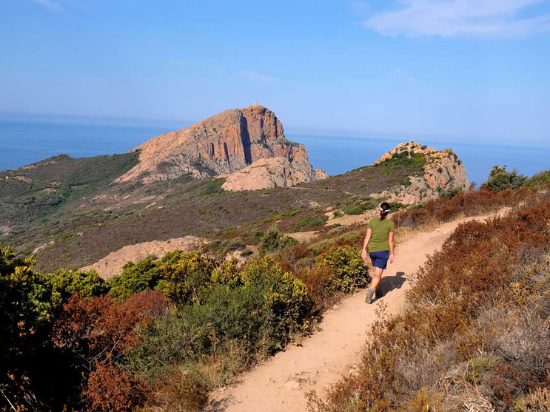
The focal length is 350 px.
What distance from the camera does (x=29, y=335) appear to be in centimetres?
392

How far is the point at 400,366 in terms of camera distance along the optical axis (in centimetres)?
337

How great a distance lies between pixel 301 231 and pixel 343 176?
28.2m

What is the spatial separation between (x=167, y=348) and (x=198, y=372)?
567mm

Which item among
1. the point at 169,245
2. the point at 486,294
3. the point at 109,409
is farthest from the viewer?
the point at 169,245

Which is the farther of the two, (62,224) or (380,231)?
(62,224)

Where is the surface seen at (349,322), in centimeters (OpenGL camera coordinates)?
(121, -189, -572)

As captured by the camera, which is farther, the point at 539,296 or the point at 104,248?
the point at 104,248

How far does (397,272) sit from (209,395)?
17.1 feet

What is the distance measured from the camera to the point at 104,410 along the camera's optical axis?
3570mm

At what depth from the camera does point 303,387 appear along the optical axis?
13.2ft

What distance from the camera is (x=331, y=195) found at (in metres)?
42.0

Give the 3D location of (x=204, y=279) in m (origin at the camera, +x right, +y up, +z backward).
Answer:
(-1.31, -1.38, -6.49)

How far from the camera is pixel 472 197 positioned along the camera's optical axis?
520 inches

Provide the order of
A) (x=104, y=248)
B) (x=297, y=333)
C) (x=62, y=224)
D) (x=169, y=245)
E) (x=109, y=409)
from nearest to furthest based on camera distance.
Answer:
(x=109, y=409), (x=297, y=333), (x=169, y=245), (x=104, y=248), (x=62, y=224)

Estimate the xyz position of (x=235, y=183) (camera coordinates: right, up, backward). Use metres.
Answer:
(-7.68, 4.25, -67.05)

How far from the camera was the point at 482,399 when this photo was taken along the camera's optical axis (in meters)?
2.72

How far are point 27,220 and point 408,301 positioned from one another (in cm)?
8414

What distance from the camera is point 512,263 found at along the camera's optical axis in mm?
4983

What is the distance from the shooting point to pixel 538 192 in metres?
11.6

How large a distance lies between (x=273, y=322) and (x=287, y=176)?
67.6 m

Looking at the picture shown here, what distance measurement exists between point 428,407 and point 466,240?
5.35m

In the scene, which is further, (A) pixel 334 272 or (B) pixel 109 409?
(A) pixel 334 272
